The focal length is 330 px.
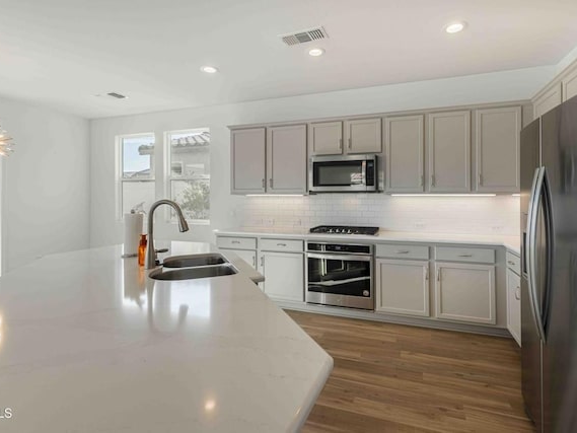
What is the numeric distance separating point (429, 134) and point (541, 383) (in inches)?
101

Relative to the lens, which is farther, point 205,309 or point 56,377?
point 205,309

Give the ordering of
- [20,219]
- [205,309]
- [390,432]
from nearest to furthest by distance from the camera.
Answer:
[205,309] → [390,432] → [20,219]

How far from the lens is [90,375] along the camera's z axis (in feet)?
2.42

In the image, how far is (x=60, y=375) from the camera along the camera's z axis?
738 millimetres

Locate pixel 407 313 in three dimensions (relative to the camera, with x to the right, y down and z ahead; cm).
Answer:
(124, 102, 347)

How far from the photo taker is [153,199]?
5.48 m

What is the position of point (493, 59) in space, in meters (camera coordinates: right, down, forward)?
(2.02, -1.55, 3.26)

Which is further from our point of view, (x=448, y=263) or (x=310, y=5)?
(x=448, y=263)

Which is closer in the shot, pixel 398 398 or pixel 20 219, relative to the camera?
pixel 398 398

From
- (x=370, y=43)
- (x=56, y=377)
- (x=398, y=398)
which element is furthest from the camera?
(x=370, y=43)

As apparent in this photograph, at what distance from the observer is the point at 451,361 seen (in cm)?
275

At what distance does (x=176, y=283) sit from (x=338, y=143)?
2873mm

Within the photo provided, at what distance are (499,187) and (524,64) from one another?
1.30 m

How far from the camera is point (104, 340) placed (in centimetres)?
92

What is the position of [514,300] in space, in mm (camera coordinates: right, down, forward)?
(1980, 737, 2898)

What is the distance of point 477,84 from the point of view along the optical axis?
12.1 feet

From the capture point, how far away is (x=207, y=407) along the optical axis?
62 cm

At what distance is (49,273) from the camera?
1.78m

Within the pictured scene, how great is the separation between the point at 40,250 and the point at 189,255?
4.15 metres

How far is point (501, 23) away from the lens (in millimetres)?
2588

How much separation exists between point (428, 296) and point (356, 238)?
3.04 feet

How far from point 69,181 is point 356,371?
5.37 m
